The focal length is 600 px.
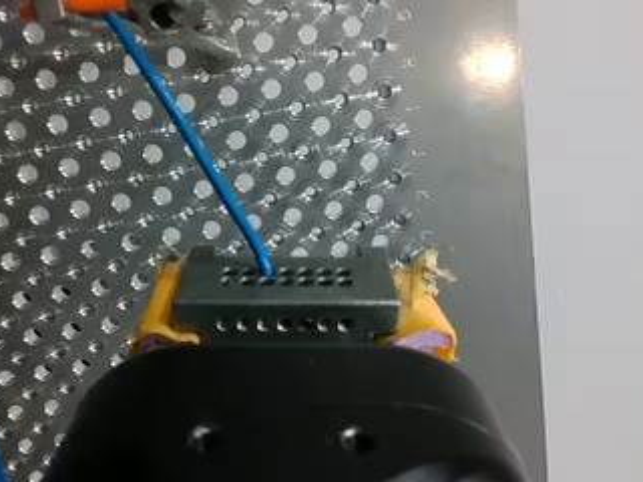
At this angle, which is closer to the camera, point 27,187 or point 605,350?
point 27,187

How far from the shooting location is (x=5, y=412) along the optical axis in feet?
1.020

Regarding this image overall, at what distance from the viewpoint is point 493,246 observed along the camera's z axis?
0.327 m

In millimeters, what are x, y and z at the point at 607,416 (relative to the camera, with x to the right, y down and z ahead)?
(172, 106, 374)

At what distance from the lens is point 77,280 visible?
30.0cm

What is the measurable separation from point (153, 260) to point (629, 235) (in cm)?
26.0

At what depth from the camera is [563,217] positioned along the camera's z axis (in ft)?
1.118

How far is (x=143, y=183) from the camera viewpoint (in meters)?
0.294

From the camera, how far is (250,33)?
0.974 ft

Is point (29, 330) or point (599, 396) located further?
point (599, 396)

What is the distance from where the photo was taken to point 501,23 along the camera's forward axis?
0.986ft

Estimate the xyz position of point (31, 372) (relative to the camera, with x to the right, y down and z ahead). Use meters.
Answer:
(-0.151, 0.069, 0.307)

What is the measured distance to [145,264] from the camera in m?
0.304

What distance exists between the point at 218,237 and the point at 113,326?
0.073m

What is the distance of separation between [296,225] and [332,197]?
0.024 m

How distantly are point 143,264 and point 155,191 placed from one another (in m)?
0.038

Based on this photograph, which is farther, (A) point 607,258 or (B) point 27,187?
(A) point 607,258
